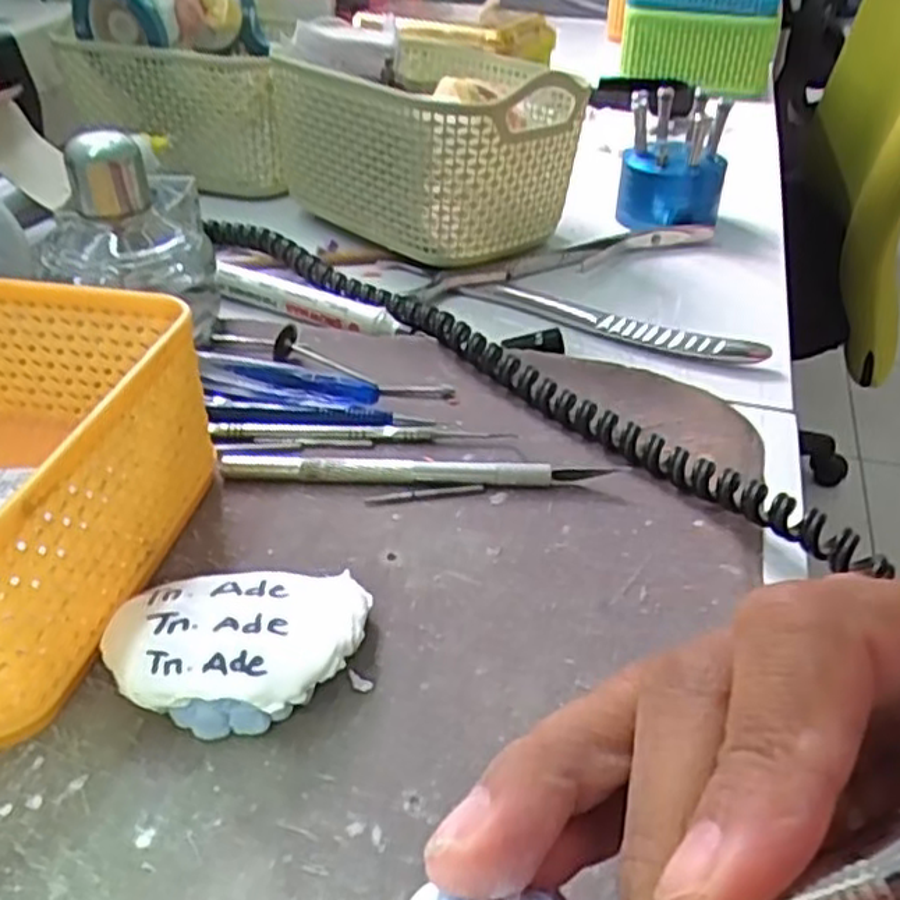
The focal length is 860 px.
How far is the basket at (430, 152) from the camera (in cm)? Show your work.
Endpoints: (275, 120), (585, 120)
Physical span ≈ 16.9 cm
Span in pixels = 585 - 275 = 310 px
Distance = focal length * physical span / span in pixels = 860 * 16.9 / 310 = 46.9 cm
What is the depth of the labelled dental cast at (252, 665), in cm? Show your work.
Endpoints: (101, 656), (364, 638)
Physical span ≈ 7.1 cm
Span in pixels = sqrt((364 - 101)^2 + (656 - 638)^2) = 264 px
Distance = focal length * physical span / span in pixels = 860 * 7.1 / 264 = 23.1 cm
